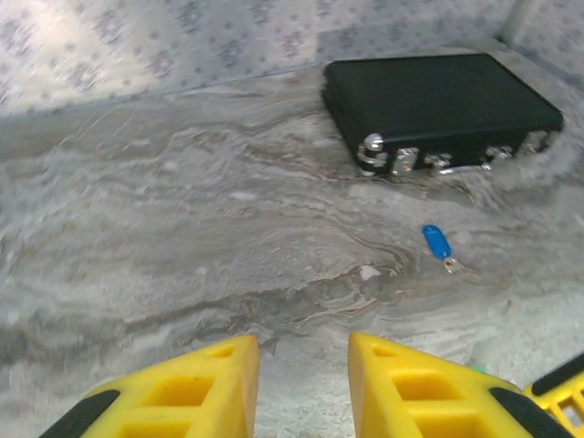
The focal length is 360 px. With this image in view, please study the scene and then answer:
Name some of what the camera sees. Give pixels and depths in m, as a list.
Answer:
- blue key [437, 242]: 0.415 m

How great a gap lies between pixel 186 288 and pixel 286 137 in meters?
0.268

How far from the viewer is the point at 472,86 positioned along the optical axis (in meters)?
0.520

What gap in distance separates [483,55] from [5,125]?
0.742 meters

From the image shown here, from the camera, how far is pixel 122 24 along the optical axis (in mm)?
504

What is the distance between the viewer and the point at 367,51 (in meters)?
0.714

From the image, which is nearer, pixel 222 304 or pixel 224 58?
pixel 222 304

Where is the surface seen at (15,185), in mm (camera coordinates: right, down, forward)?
(-346, -42, 436)

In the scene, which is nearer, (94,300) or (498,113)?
(94,300)

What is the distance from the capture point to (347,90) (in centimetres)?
49.1

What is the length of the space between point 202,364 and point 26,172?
0.505 metres

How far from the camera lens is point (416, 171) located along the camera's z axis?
0.497 meters

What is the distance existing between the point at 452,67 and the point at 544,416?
59.7 cm

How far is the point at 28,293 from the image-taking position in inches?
13.81

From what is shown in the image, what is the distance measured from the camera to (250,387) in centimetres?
8.3

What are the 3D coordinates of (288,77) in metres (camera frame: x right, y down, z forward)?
(-0.013, -0.251, 0.629)

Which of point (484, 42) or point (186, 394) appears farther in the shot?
point (484, 42)

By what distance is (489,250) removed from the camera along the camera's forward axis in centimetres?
41.8
